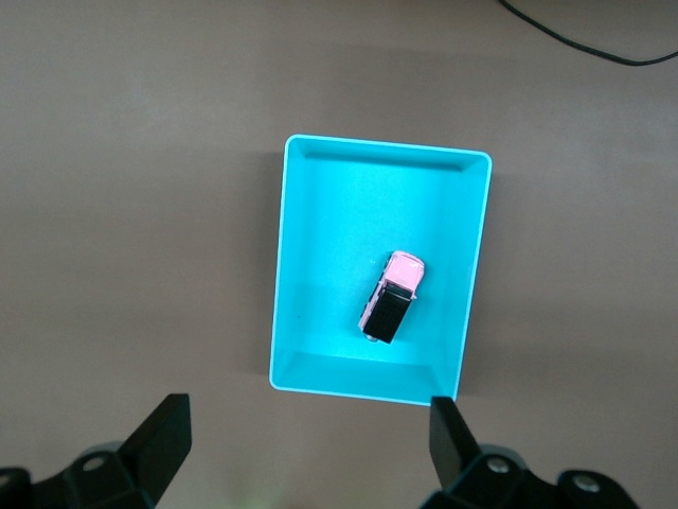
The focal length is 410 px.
Operator: Farther one, pixel (450, 425) or the jeep at (390, 296)?
Robot: Comparing how far pixel (450, 425) and the jeep at (390, 296) are from the camera, the farther is the jeep at (390, 296).
Operator: i need the depth for pixel (620, 134)
(in inches)
Robot: The depth at pixel (620, 134) is 21.7 in.
Operator: pixel (182, 485) further than 20 in from cam
Robot: yes
Operator: quick q: the bin at (279, 277) under 10 in from the cam?
Robot: no
Operator: Give the depth of pixel (68, 31) relative to the camera. (in inches)
Robot: From where the picture was taken, pixel (68, 31) is about 22.1 in away.
Operator: Find the depth of pixel (499, 94). (in inches)
Robot: Looking through the camera, pixel (499, 94) is about 21.7 in away.
Operator: Range to pixel (412, 100), in inches?
Robot: The estimated depth of pixel (412, 100) from the camera is 21.9 in.
